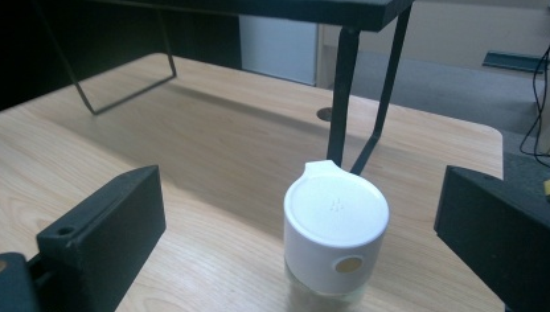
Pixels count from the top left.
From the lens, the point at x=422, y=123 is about 23.2in away.
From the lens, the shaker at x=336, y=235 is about 7.4in away.
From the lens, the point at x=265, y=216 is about 16.1in away.
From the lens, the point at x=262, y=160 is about 20.1in away.
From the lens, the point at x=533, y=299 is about 2.6in away.
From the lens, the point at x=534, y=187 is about 53.2in away.
